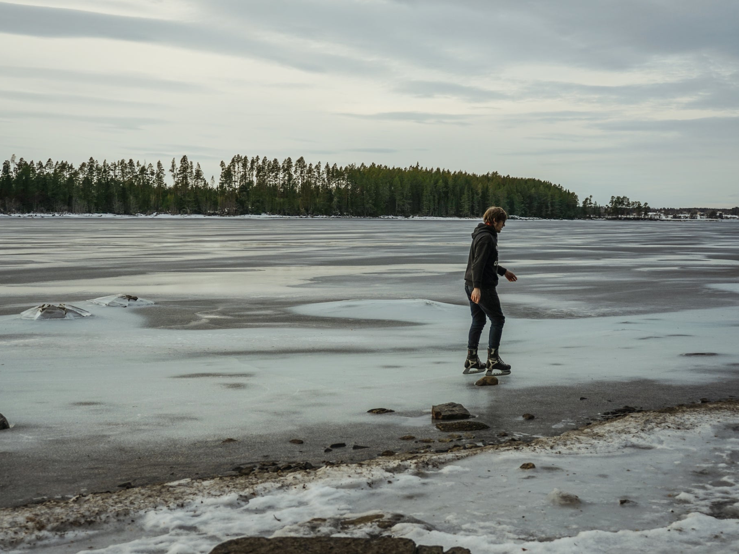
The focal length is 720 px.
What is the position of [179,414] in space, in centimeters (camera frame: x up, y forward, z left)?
(-122, 639, 168)

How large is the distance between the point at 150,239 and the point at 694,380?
44.9 meters

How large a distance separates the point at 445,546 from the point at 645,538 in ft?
3.55

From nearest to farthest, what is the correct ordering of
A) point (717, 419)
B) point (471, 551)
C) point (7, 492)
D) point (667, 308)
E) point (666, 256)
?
point (471, 551) < point (7, 492) < point (717, 419) < point (667, 308) < point (666, 256)

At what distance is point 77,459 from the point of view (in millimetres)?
5162

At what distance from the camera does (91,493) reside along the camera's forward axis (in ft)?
14.7

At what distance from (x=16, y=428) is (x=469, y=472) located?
12.2ft

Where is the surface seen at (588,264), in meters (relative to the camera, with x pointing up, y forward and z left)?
(0.46, 26.32, -7.97)

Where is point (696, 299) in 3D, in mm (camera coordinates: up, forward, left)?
(-479, 15215, -6878)

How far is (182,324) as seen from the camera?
11632 millimetres

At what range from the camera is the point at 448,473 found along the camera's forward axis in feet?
15.9

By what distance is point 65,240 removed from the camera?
4526cm

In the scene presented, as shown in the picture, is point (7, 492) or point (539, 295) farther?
point (539, 295)

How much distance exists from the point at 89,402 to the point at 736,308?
11791mm

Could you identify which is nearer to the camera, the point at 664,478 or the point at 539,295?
the point at 664,478

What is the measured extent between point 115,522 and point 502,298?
12.1 meters

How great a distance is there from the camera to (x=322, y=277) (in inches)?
790

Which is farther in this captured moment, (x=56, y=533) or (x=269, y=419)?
(x=269, y=419)

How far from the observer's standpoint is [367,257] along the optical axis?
2972 cm

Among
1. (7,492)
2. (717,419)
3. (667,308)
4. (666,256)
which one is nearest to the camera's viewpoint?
(7,492)

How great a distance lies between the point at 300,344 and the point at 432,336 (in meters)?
2.02

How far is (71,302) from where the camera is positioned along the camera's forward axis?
14202 mm

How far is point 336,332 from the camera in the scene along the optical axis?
1102 centimetres
